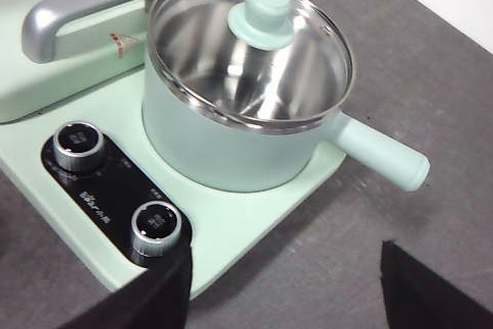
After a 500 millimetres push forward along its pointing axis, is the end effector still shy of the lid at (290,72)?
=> No
